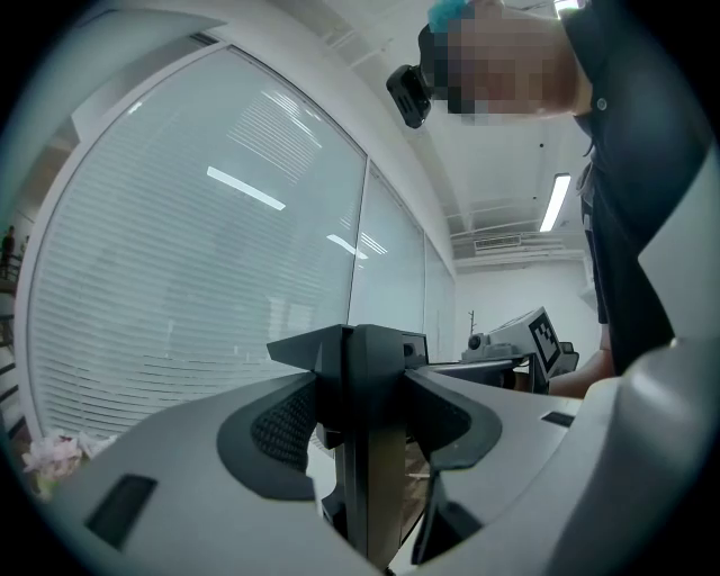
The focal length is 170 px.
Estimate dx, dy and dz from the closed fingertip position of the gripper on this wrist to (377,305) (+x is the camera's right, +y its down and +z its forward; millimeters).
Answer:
(88, 33, 822)

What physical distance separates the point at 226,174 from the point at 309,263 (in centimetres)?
42.0

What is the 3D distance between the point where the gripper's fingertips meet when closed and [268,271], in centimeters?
51.7

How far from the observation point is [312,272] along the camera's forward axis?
2.093ft

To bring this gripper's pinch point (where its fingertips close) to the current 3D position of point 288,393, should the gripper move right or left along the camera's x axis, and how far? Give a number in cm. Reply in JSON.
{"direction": "left", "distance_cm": 4.3}

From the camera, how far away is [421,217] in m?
1.534

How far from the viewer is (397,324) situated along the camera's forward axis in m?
1.088

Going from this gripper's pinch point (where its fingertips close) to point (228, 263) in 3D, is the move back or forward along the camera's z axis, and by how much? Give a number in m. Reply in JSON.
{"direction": "forward", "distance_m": 0.308}

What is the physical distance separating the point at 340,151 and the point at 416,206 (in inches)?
37.68

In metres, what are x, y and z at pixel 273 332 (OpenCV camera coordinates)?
(-0.285, 0.141, 0.518)

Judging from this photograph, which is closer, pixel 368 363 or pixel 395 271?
pixel 368 363

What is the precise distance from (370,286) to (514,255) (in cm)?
278.1

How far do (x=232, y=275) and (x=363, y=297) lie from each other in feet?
1.907

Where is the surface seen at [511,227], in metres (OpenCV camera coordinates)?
(2.499, -1.030, 2.170)

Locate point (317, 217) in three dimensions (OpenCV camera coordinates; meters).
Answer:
(-0.175, -0.300, 0.661)

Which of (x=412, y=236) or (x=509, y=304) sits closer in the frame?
(x=412, y=236)

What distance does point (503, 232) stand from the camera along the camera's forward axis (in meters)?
2.287

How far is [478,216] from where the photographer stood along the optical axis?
7.530 feet

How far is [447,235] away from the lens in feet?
7.323

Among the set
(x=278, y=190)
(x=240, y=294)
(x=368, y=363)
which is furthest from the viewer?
(x=278, y=190)

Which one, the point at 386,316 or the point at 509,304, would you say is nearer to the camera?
the point at 386,316

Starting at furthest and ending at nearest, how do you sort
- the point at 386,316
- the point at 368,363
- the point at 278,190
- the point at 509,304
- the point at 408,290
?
the point at 509,304, the point at 408,290, the point at 386,316, the point at 278,190, the point at 368,363

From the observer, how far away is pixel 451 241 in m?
2.555

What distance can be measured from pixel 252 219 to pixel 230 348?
401 mm

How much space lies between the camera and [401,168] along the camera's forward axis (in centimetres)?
128.7

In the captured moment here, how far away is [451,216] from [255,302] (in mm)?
2932

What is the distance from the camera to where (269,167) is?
1.619 feet
